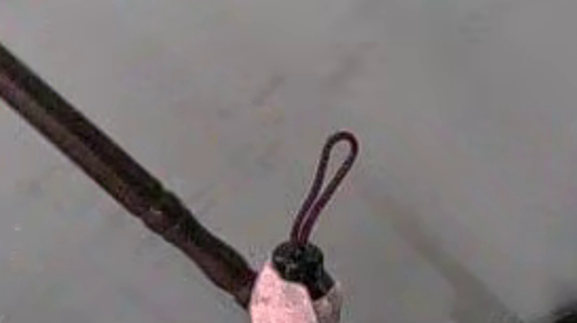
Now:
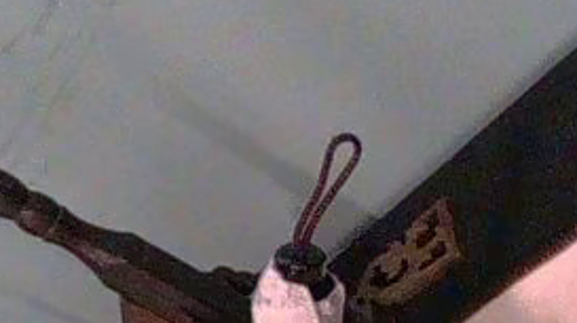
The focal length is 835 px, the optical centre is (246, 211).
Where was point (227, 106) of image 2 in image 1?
[413, 200]
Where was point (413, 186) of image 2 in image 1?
[573, 307]
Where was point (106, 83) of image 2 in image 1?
[307, 158]
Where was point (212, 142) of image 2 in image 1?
[390, 229]
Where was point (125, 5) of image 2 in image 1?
[344, 94]
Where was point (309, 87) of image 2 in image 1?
[496, 198]
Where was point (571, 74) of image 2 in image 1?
out of view
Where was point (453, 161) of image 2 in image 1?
out of view
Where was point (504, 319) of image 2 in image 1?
out of view
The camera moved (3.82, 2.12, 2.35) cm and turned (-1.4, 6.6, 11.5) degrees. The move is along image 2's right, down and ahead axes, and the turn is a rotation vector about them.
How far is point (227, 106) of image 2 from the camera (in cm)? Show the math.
Same point in image 1: (413, 200)
Lens distortion: small
Without the rotation = (413, 200) rotated by (1.4, -6.6, -11.5) degrees = (308, 157)
Parallax in x = 308 - 227 = 81 px
Pixels from centre = 308 - 246 = 62 px
Depth = (focal length · move right - pixels from centre · move ahead) / parallax = (835 · 3.82 - 62 · 2.35) / 81 = (3189.7 - 145.7) / 81 = 3044 / 81 = 37.6 cm
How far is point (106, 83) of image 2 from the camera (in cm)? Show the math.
Same point in image 1: (307, 158)
Lens distortion: small
Without the rotation = (307, 158) rotated by (1.4, -6.6, -11.5) degrees = (197, 136)
Parallax in x = 197 - 106 = 91 px
Pixels from centre = 197 - 246 = -49 px
Depth = (focal length · move right - pixels from centre · move ahead) / parallax = (835 · 3.82 - (-49) · 2.35) / 91 = (3189.7 - (-115.15)) / 91 = 3304.85 / 91 = 36.3 cm
